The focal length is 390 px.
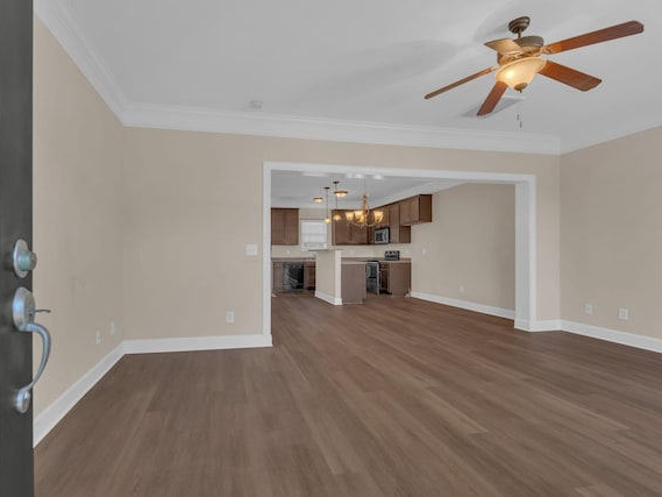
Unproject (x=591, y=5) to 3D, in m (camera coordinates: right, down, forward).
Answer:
(1.57, -1.46, 2.34)

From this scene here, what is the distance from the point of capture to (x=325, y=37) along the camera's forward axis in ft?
8.82

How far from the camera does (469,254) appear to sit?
6.96 metres

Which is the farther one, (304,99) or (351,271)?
(351,271)

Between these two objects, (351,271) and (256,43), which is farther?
(351,271)

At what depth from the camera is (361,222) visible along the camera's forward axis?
838cm

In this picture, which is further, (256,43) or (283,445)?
(256,43)

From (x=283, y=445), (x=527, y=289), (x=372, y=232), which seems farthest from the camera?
(x=372, y=232)

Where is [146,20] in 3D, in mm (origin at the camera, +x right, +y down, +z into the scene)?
(-1185, -1459, 2467)

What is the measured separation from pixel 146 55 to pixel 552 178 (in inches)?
191

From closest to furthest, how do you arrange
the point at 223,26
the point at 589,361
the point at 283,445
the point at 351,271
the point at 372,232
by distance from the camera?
1. the point at 283,445
2. the point at 223,26
3. the point at 589,361
4. the point at 351,271
5. the point at 372,232

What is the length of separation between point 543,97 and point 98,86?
395cm

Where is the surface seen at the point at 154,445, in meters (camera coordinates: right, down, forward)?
(-0.93, 1.04, 2.04)

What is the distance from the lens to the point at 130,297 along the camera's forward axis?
152 inches

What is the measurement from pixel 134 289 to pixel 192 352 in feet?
2.82

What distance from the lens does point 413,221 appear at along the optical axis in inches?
328

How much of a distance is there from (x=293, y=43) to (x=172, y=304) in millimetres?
2731

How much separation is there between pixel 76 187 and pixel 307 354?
2436 mm

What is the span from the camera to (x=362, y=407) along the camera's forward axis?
2.53m

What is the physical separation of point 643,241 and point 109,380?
17.4 ft

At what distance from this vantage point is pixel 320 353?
12.8 ft

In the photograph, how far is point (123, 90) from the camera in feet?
11.4

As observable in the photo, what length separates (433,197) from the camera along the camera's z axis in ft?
26.8
